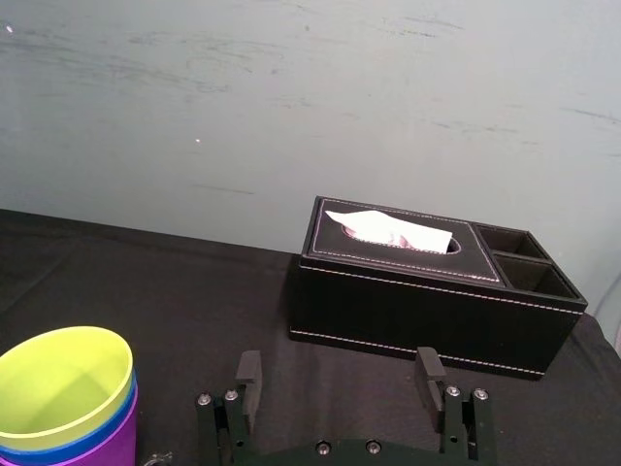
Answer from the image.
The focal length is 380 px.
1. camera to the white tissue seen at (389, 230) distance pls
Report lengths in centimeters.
Approx. 35.9 cm.
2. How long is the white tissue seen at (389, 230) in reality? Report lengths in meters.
Approx. 0.111 m.
